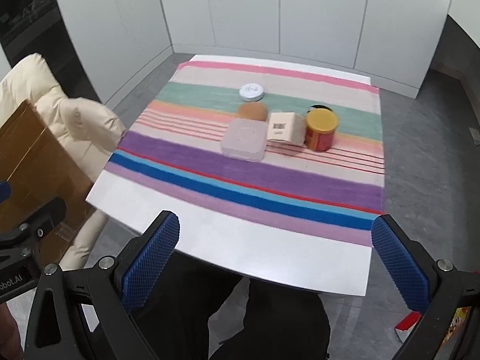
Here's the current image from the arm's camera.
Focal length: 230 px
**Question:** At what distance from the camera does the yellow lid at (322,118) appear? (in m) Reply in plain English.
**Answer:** The yellow lid at (322,118) has a depth from the camera of 0.402 m.

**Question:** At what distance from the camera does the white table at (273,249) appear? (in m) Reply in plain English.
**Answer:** The white table at (273,249) has a depth from the camera of 0.324 m.

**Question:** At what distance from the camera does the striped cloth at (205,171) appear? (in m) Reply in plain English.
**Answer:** The striped cloth at (205,171) has a depth from the camera of 0.410 m.

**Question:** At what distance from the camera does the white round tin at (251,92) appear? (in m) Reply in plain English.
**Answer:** The white round tin at (251,92) has a depth from the camera of 0.525 m.

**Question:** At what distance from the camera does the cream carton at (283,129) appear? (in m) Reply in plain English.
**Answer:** The cream carton at (283,129) has a depth from the camera of 0.396 m.

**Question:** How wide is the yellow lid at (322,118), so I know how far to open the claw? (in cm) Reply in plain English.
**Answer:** For the yellow lid at (322,118), the width is 5.7 cm.

